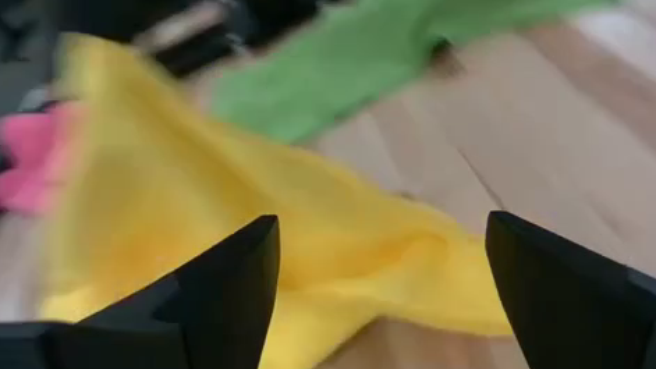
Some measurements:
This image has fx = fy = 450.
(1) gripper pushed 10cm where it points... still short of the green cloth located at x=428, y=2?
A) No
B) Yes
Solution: B)
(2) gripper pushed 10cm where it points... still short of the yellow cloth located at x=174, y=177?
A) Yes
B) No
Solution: B)
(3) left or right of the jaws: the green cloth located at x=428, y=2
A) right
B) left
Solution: A)
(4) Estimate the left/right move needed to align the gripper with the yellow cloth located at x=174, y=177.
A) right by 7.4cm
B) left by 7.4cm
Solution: B)
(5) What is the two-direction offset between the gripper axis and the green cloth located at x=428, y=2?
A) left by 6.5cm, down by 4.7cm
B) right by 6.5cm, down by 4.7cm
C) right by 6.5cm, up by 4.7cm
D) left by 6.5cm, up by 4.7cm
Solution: C)
